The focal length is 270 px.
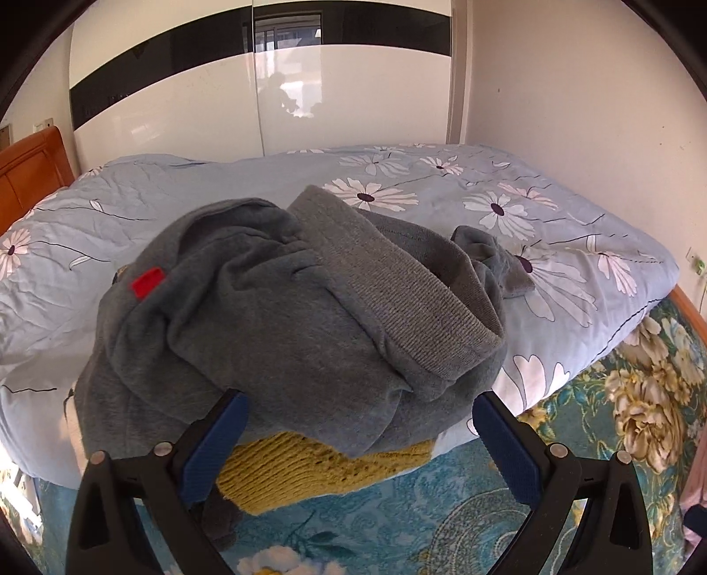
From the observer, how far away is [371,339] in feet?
0.491

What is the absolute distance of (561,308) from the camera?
27.6cm

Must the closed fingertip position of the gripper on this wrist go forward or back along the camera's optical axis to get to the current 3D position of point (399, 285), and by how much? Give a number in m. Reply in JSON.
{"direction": "forward", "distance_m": 0.023}

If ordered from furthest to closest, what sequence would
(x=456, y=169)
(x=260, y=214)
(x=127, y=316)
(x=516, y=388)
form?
(x=456, y=169)
(x=516, y=388)
(x=260, y=214)
(x=127, y=316)

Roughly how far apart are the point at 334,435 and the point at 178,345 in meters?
0.100

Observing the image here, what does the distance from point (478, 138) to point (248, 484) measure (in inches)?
132.28

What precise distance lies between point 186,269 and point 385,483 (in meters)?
0.240

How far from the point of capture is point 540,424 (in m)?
0.237

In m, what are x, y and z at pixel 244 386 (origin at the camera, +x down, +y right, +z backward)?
(0.039, -0.058, -0.126)

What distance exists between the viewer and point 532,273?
324mm

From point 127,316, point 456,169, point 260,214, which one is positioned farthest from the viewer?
point 456,169

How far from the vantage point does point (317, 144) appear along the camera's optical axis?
1201 millimetres

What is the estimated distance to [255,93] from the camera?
0.908 metres

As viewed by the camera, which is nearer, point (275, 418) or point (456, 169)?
point (275, 418)

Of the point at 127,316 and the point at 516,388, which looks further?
the point at 516,388

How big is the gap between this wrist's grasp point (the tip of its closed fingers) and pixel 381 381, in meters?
0.016

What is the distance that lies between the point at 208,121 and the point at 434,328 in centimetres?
141.4

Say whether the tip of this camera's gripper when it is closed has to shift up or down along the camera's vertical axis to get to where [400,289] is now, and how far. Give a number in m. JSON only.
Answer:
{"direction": "up", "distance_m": 0.046}

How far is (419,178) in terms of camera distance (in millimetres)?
656

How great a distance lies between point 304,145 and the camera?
118.4cm

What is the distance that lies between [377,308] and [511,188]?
28.45 inches

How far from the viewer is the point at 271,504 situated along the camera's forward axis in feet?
0.513

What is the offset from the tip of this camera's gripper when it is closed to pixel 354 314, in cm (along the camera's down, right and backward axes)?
(-3.2, -0.2, -2.0)

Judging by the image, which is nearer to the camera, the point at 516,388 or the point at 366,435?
the point at 366,435

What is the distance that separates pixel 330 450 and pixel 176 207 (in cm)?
77.7

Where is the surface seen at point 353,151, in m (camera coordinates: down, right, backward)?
(-0.569, -0.017, -0.856)

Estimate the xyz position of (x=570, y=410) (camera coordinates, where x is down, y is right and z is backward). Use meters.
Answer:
(0.124, 0.264, -0.242)
